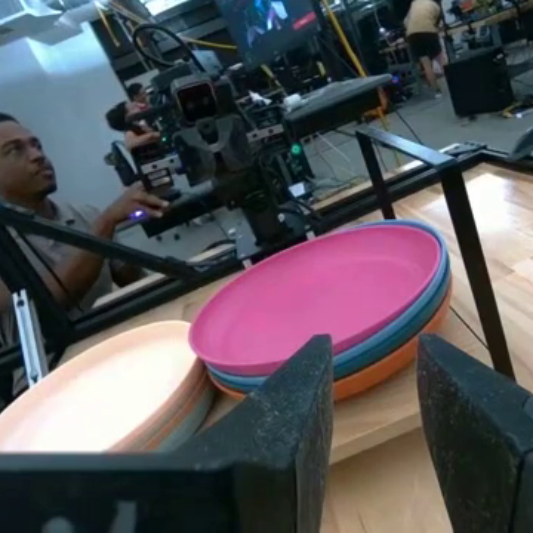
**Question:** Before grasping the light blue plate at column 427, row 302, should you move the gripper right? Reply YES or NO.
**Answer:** YES.

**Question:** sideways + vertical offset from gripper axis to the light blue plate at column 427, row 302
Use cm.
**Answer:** It's 5 cm right and 7 cm down.

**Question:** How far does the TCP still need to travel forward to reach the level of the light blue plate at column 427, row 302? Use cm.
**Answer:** The light blue plate at column 427, row 302: 18 cm.

